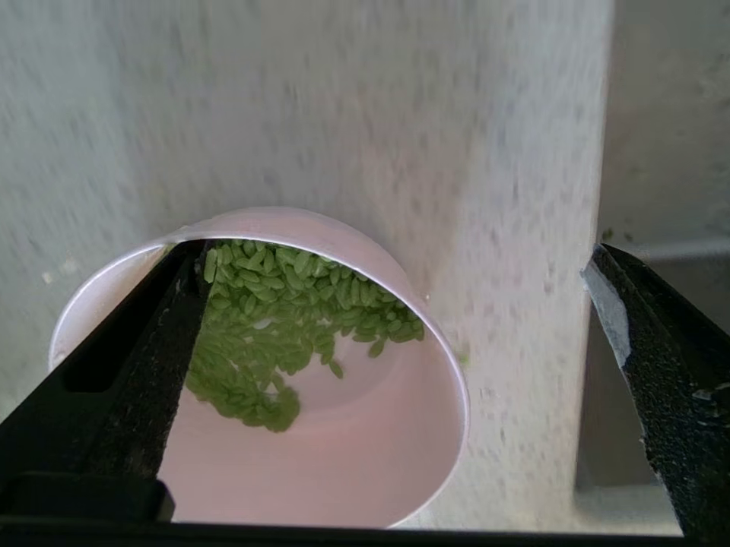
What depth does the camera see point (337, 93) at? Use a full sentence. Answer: The range from the camera to point (337, 93) is 145 mm.
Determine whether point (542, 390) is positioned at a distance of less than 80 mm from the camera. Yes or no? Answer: No
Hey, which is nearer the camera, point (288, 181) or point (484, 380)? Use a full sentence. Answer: Of point (484, 380) and point (288, 181), the one nearer the lens is point (288, 181).
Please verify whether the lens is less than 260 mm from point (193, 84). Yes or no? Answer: Yes
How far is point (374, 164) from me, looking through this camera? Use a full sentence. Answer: From where the picture was taken, point (374, 164) is about 155 mm away.
